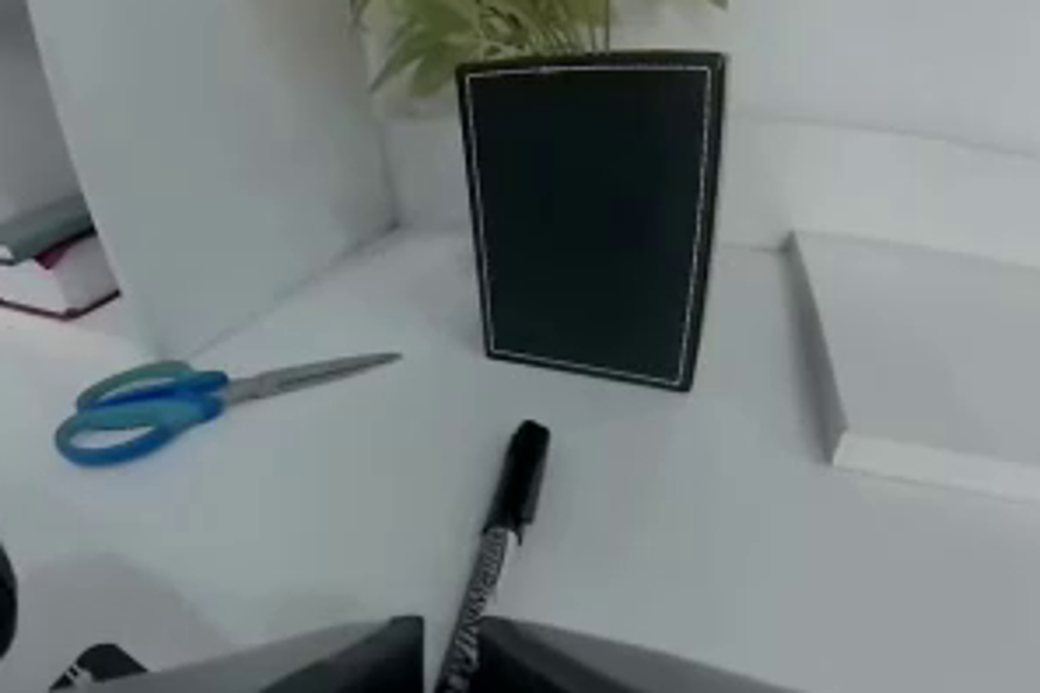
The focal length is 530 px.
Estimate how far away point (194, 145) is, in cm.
24.6
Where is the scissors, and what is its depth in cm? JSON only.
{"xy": [173, 397], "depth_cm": 21.6}
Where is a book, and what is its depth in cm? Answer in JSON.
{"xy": [64, 281], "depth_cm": 28.7}
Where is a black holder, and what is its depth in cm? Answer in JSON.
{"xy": [593, 155], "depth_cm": 16.2}
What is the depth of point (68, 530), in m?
0.164
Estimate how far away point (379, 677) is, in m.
0.085
